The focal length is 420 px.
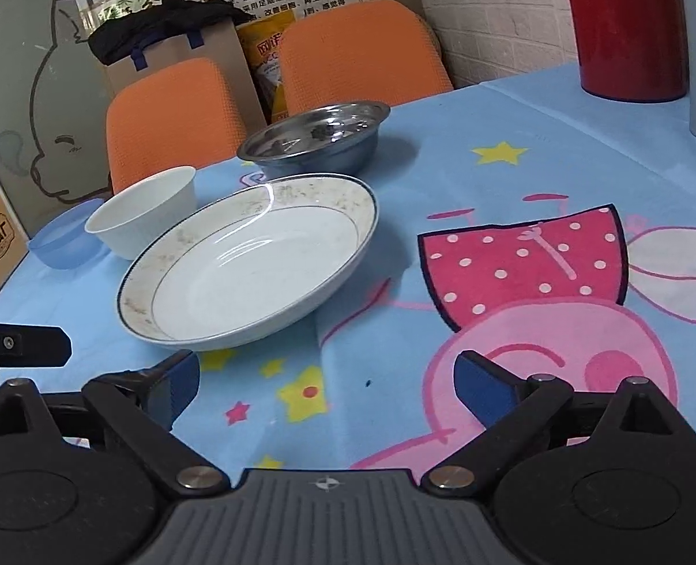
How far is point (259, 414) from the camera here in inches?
7.29

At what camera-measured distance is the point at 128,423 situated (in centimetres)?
6.9

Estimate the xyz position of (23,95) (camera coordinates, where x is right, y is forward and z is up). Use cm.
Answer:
(-125.1, 119.2, 69.5)

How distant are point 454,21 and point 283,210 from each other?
3.340 feet

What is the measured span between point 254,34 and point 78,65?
26.83 inches

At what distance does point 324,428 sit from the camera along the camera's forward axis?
0.171m

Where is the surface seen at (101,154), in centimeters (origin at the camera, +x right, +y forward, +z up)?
(-93.2, 138.5, 47.0)

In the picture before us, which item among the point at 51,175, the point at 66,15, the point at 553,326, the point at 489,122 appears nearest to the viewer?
the point at 553,326

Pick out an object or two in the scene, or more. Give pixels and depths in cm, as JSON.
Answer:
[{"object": "rimmed plate", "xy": [249, 263], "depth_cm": 29.2}]

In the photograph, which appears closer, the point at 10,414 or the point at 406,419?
the point at 10,414

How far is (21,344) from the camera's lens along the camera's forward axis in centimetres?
13.7

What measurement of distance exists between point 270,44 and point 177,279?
113.1 centimetres

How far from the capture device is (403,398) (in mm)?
173

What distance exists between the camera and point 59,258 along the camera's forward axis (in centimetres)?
37.2

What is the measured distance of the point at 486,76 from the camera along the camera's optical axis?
3.187 ft

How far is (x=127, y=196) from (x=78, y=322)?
0.151 meters

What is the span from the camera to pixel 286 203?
1.055 ft

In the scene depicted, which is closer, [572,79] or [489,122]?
[489,122]
